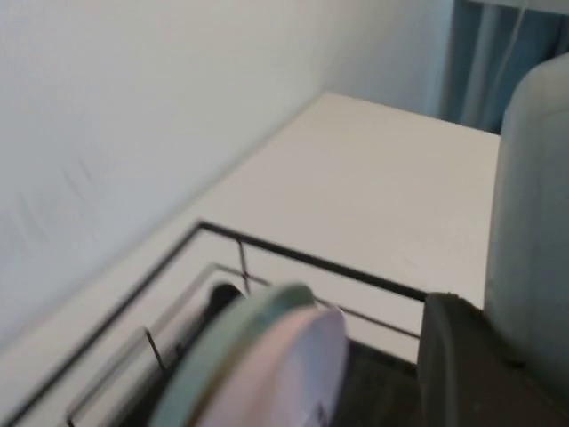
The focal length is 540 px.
Query: Distance of pixel (524, 389) from the lens?
(A) 7.6 cm
(B) 3.8 cm
Result: (A)
Query: Report the depth value at pixel (482, 360).
(A) 8.5 cm
(B) 17.0 cm
Result: (A)
Query: What is the depth value of pixel (455, 403)?
(A) 2.8 cm
(B) 1.7 cm
(C) 4.4 cm
(D) 7.1 cm
Result: (D)
Query: Is pixel (549, 411) more distant from the camera than 4.3 cm?
(A) Yes
(B) No
Result: (A)
Query: From the camera, how far is pixel (555, 367)?
(A) 4.3 cm
(B) 9.1 cm
Result: (B)
Query: i need the depth for pixel (457, 356)
(A) 12.2 cm
(B) 8.5 cm
Result: (B)
Query: What distance is there between pixel (555, 367) and pixel (455, 403)?
Result: 3.0 cm
Query: quick q: pixel (520, 305) under 20 cm from the cam?
(A) No
(B) Yes
Result: (B)
